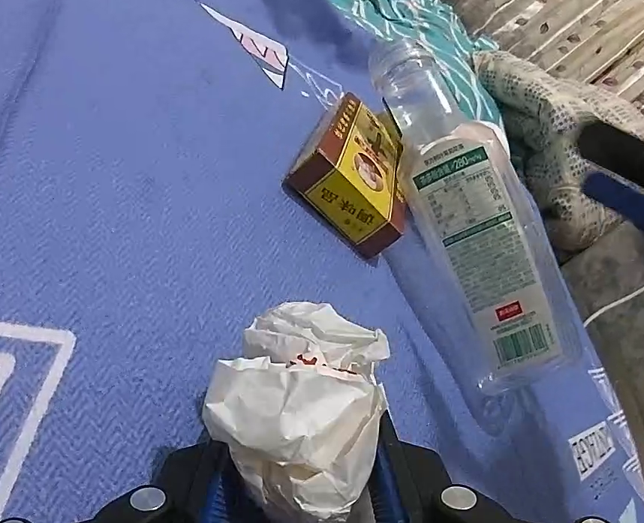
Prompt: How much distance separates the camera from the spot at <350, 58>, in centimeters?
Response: Somewhere near 43.3 centimeters.

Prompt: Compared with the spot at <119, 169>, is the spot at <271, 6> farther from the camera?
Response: Yes

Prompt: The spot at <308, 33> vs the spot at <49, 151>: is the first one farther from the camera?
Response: Yes

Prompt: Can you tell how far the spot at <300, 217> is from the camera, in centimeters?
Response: The depth is 20.9 centimeters.

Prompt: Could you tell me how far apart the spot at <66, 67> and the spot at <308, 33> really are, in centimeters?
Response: Approximately 28.9 centimeters.

